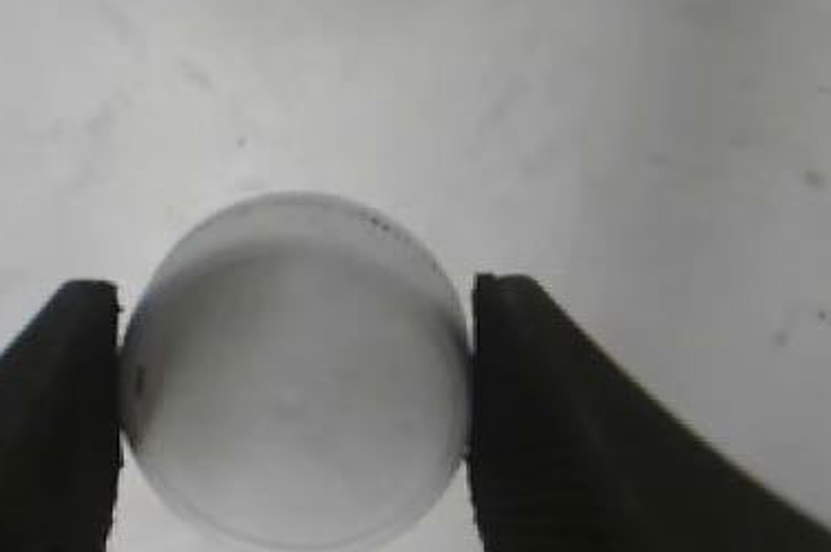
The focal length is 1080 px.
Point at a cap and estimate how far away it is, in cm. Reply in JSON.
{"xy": [295, 380], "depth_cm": 10.9}
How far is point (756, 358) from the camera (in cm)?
24.5
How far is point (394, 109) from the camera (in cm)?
23.4
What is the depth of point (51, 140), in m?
0.240
